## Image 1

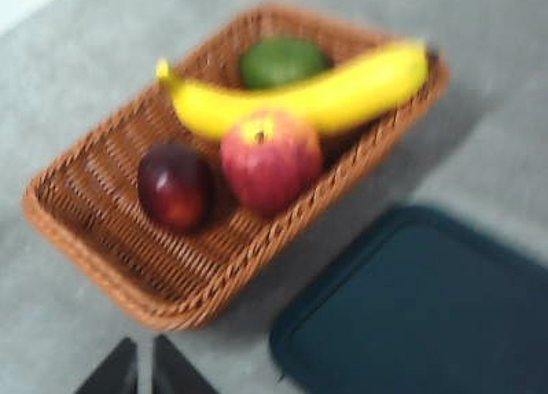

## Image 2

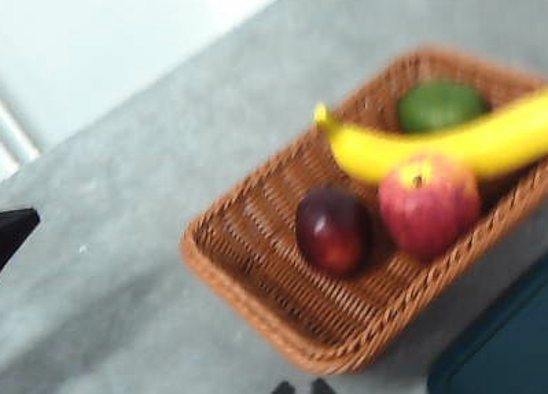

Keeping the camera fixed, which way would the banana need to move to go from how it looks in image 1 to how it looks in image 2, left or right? Right.
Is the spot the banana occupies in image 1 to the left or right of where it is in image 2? Left.
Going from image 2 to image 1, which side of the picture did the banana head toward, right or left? Left.
